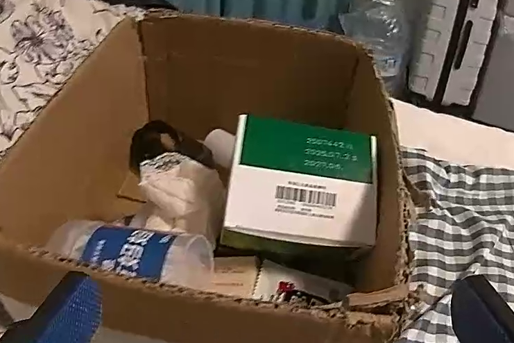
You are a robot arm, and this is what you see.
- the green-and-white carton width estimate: 3.4 inches
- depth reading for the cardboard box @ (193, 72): 15.8 inches
